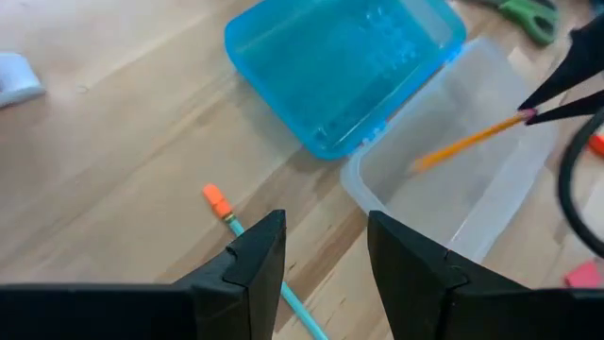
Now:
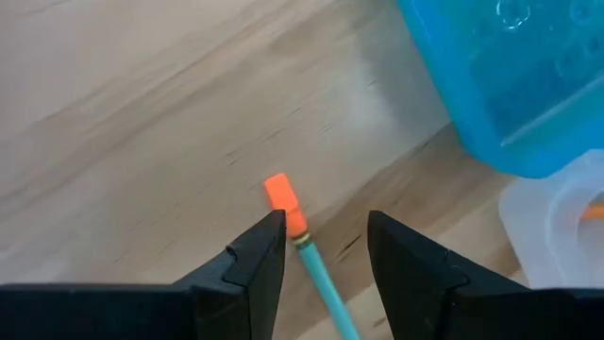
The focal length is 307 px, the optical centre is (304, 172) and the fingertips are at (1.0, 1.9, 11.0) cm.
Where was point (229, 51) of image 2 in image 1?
[174, 126]
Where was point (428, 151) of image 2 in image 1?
[294, 160]
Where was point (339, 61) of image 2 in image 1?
[233, 123]
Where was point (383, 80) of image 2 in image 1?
[259, 128]
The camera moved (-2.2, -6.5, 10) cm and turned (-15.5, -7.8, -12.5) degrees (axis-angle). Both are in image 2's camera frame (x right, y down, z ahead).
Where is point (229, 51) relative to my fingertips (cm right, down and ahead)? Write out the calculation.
Match in image 1: (174, 126)
Lens distortion: small
Corrected for the turn = (174, 126) rotated by (15.5, 7.8, 12.5) degrees = (234, 15)
Disparity in y = 15 − 51 = -36 px
Pixels from centre = 15 − 172 = -157 px
Depth = (focal length × move down − pixels from centre × move ahead) ÷ disparity = (307 × (-6.5) − (-157) × 10) ÷ (-36) = (-1995.5 − (-1570)) ÷ (-36) = -425.5 ÷ (-36) = 11.8 cm
Right of the camera = (x − centre x) × depth ÷ focal length = (229 − 304) × 11.8 ÷ 307 = -2.9 cm
Down from the camera = (y − centre y) × depth ÷ focal length = (51 − 172) × 11.8 ÷ 307 = -4.7 cm
Offset = (right, down, depth) − fingertips = (-2.9, -4.7, 11.8) − (1.0, 1.9, 11.0) = (-3.9, -6.6, 0.8) cm
Between the fingers? no
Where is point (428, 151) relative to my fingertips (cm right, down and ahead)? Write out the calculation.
Match in image 1: (294, 160)
Lens distortion: small
Corrected for the turn = (294, 160) rotated by (15.5, 7.8, 12.5) degrees = (349, 77)
Disparity in x = 349 − 428 = -79 px
Pixels from centre = 349 − 304 = 45 px
Depth = (focal length × move right − pixels from centre × move ahead) ÷ disparity = (307 × (-2.2) − 45 × 10) ÷ (-79) = (-675.4 − 450) ÷ (-79) = -1125.4 ÷ (-79) = 14.2 cm
Right of the camera = (x − centre x) × depth ÷ focal length = (428 − 304) × 14.2 ÷ 307 = 5.7 cm
Down from the camera = (y − centre y) × depth ÷ focal length = (151 − 172) × 14.2 ÷ 307 = -1.0 cm
Offset = (right, down, depth) − fingertips = (5.7, -1.0, 14.2) − (1.0, 1.9, 11.0) = (4.7, -2.9, 3.2) cm
Between the fingers? no
